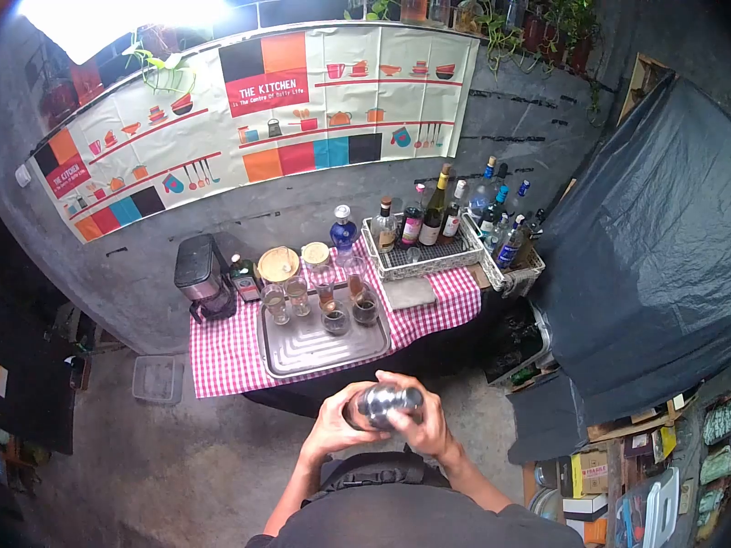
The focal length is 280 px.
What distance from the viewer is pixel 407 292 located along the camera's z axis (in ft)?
3.161

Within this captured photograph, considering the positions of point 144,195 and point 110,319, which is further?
point 110,319

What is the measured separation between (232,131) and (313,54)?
11.94 inches

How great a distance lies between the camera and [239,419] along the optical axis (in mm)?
1318

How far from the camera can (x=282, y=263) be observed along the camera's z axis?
1010 mm

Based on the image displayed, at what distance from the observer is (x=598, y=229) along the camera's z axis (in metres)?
0.751

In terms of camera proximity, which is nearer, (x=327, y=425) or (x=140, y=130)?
(x=327, y=425)

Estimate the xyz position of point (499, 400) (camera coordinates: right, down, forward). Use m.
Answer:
(0.792, 0.748, 1.408)

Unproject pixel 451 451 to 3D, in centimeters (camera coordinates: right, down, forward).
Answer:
(12.5, 25.7, 33.4)

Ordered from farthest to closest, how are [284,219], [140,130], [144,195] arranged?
1. [284,219]
2. [144,195]
3. [140,130]

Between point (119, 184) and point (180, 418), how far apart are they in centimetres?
135.4

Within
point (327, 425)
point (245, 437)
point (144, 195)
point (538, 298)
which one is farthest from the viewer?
point (245, 437)

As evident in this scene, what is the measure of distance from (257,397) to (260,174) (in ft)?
2.368

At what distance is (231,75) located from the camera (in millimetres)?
506

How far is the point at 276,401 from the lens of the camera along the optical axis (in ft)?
2.798

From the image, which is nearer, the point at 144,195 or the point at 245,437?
the point at 144,195

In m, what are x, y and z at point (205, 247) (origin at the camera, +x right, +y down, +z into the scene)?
(-0.508, -0.085, 0.789)

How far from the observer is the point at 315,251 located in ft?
3.401

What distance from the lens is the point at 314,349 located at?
2.943 ft

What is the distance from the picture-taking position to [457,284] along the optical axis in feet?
3.237

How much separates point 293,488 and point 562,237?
1.178m

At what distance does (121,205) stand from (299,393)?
0.891 m

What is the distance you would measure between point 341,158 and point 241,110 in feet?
1.133
